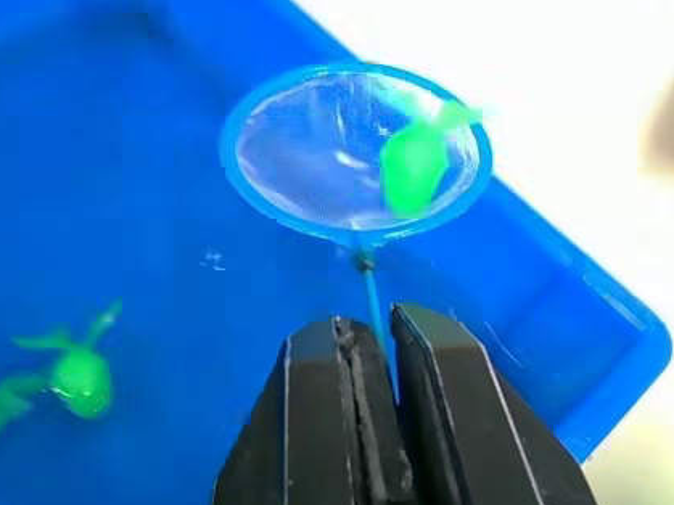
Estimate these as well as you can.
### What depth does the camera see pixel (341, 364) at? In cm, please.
7.4 centimetres

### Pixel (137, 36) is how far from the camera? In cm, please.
31.5 centimetres

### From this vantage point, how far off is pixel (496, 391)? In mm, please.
68 millimetres

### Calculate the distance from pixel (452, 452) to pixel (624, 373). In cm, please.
14.4 centimetres

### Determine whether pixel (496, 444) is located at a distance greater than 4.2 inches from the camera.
no

